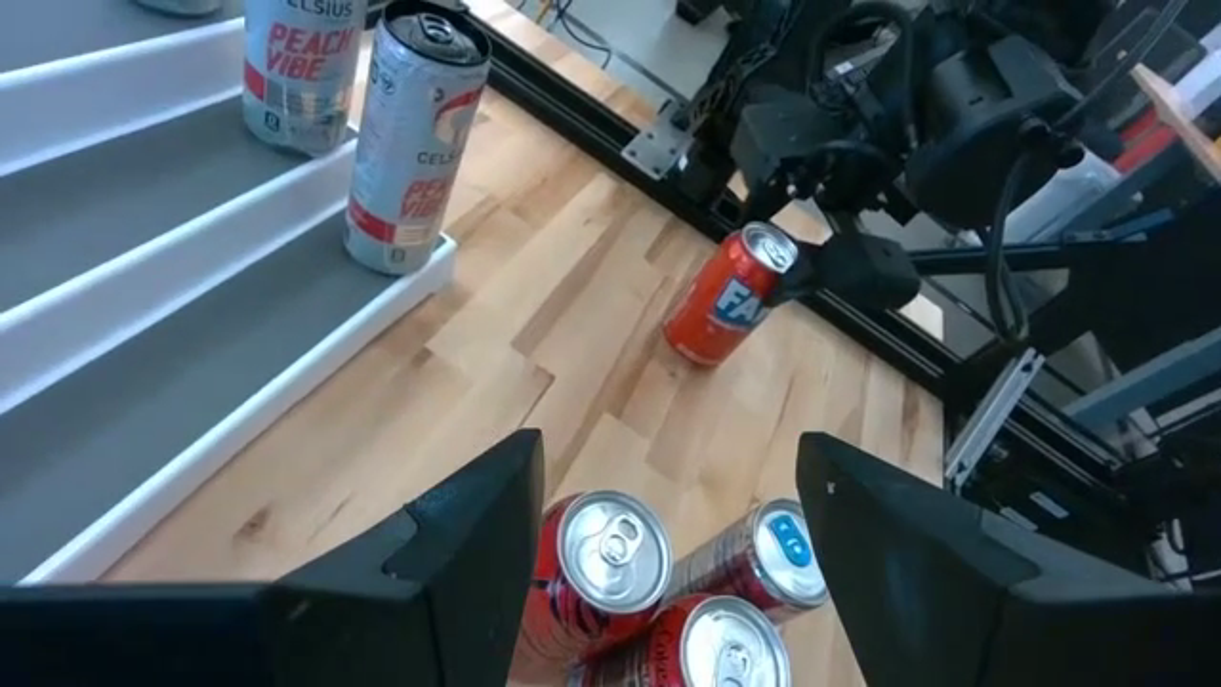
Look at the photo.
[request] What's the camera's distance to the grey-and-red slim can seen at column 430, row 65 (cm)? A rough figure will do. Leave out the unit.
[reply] 29
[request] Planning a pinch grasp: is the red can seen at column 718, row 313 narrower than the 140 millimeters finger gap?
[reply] yes
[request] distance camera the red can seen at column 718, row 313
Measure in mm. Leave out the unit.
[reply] 477
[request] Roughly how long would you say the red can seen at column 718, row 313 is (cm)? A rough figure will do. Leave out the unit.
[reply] 13
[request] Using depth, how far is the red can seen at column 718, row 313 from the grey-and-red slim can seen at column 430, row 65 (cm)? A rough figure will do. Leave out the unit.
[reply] 27
